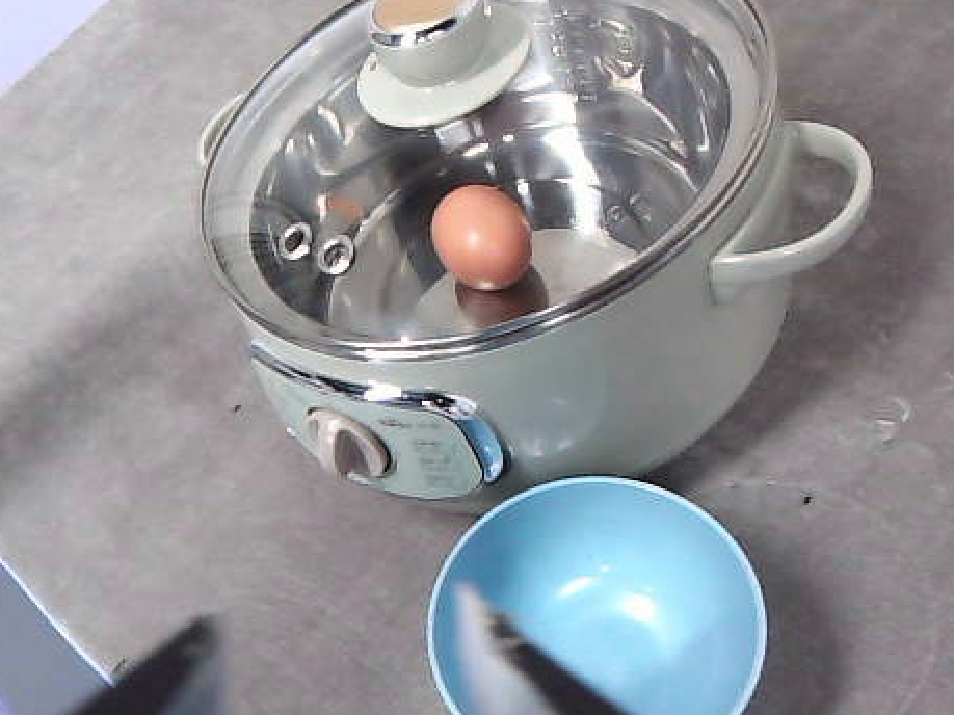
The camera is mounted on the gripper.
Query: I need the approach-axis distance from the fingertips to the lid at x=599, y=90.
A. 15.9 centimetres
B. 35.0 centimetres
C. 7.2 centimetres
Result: B
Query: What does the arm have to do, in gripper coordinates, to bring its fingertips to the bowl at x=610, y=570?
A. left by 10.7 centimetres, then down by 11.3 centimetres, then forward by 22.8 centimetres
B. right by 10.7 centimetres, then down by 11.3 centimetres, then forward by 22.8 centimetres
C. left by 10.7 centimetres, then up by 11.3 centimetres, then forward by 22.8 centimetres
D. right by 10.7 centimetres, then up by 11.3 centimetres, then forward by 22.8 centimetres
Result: B
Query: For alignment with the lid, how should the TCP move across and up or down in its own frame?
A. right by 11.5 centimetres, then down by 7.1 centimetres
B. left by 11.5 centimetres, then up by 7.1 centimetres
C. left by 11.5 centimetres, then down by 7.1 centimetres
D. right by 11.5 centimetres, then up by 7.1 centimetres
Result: D
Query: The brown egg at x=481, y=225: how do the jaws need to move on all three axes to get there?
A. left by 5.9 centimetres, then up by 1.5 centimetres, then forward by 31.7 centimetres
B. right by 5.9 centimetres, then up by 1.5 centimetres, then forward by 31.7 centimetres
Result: B
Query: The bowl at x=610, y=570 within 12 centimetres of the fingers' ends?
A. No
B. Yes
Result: A
